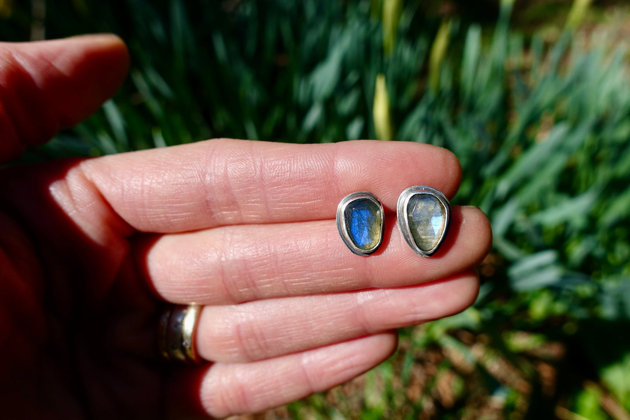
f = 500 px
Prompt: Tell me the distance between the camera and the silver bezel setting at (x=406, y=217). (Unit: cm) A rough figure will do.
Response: 10 centimetres

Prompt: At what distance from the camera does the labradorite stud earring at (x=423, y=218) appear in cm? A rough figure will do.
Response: 10 centimetres

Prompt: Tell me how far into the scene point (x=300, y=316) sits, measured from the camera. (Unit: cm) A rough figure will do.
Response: 11 centimetres

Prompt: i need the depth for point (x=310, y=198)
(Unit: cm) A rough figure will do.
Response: 10 centimetres

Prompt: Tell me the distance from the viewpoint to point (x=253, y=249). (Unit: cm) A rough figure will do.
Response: 11 centimetres

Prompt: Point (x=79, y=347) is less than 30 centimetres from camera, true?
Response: Yes

